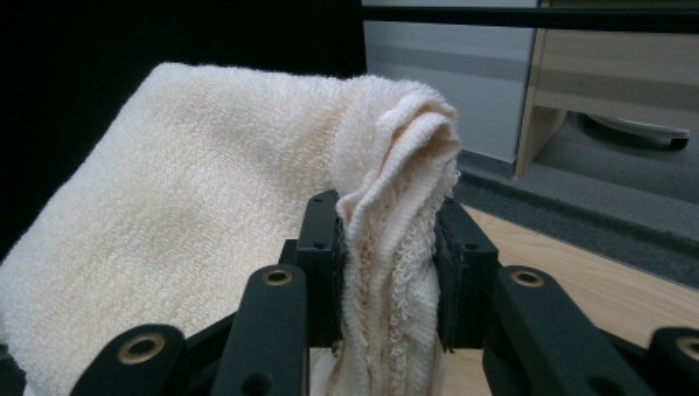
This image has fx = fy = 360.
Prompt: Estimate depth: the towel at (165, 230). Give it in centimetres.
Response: 11.6 centimetres.

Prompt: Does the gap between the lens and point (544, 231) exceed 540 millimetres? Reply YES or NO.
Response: YES.

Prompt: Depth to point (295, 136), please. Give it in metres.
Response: 0.105 metres.

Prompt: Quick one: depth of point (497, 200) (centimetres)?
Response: 137.6 centimetres.

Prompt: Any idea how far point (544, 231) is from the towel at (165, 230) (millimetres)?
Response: 1329 millimetres.

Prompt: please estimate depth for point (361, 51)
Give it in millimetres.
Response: 1407 millimetres.

